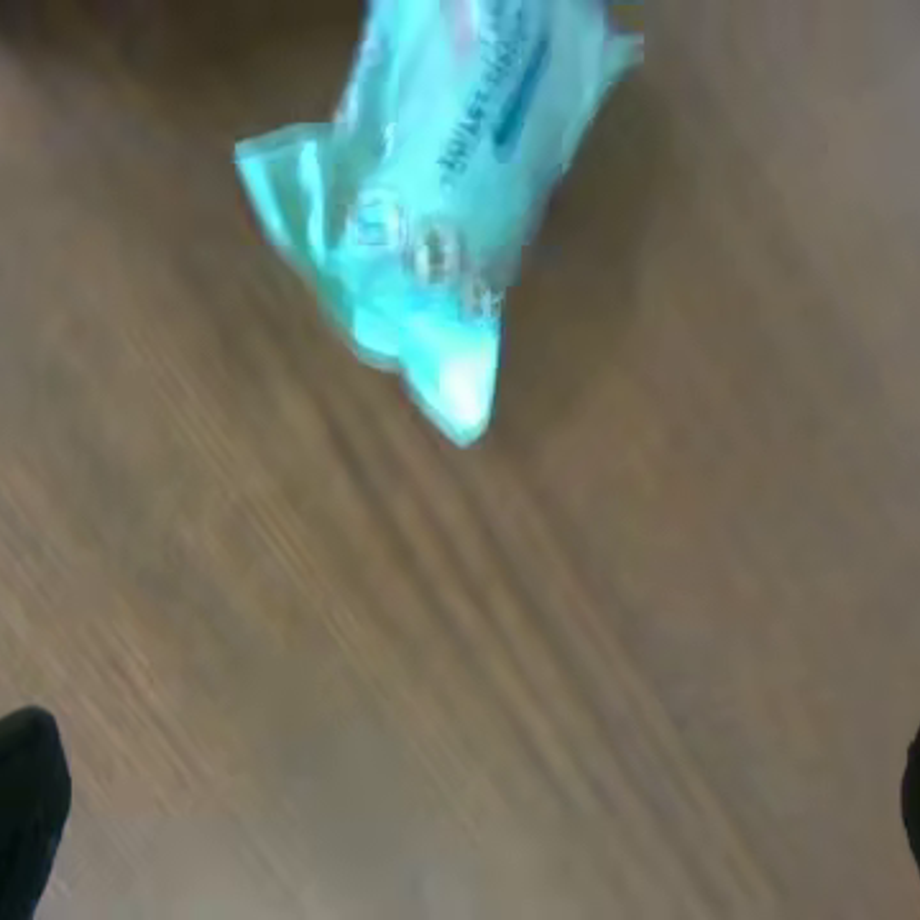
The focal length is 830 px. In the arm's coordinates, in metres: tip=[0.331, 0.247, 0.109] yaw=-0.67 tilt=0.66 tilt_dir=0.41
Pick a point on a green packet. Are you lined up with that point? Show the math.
Green packet: pixel (397, 192)
Spot straight below the gripper: (310, 660)
Gap right in the picture ≈ 0.007 m
Gap up in the picture ≈ 0.102 m
Picture right, in the arm's axes = (cos(yaw), sin(yaw)) = (cos(-0.67), sin(-0.67)) = (0.784, -0.621)
Picture up, in the arm's axes = (-sin(yaw), cos(yaw)) = (0.621, 0.784)
Move = gap right * picture right + gap up * picture up = 0.007 * (0.784, -0.621) + 0.102 * (0.621, 0.784) = (0.069, 0.076) m
Goal = tip + move = (0.331, 0.247) + (0.069, 0.076) = (0.400, 0.323) m
Distance to move = sqrt(0.069^2 + 0.076^2) = 0.103 m
Lined up (within 0.02 m)? 0.103 >= 0.02, so no
